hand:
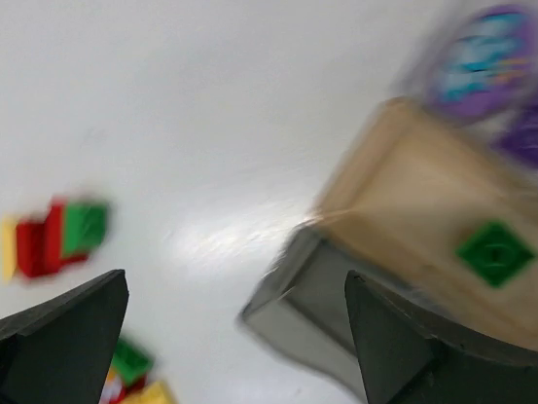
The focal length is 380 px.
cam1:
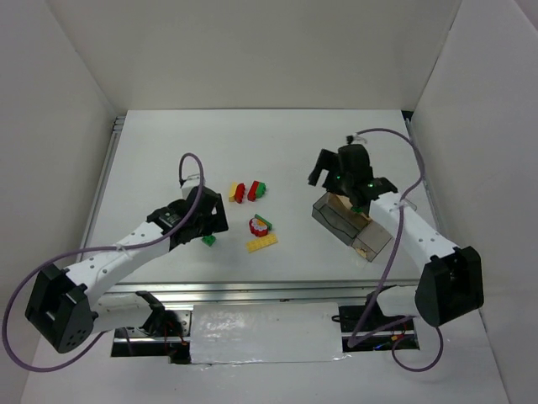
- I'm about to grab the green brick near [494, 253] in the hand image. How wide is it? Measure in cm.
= 3.2
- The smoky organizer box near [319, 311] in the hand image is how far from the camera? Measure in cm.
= 28.4
